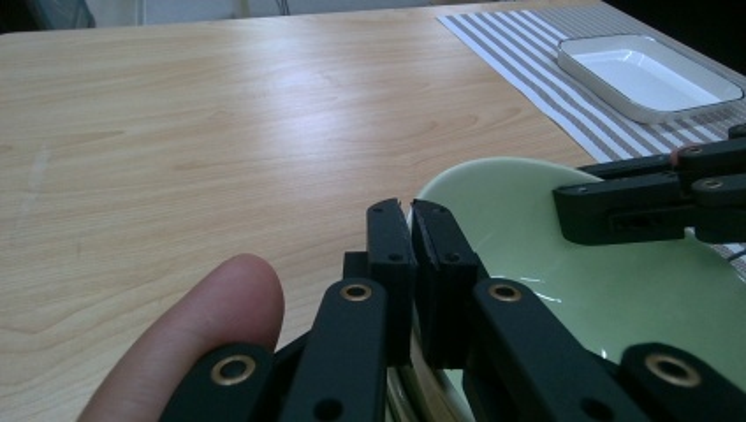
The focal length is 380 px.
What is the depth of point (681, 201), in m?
0.137
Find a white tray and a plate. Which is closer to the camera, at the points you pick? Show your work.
White tray: pixel (658, 88), depth ≈ 42.0 cm
Plate: pixel (636, 294), depth ≈ 16.1 cm
Depths: 16.1 < 42.0
Closer to the camera: plate
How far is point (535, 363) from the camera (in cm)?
5.5
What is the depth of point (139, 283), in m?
0.213
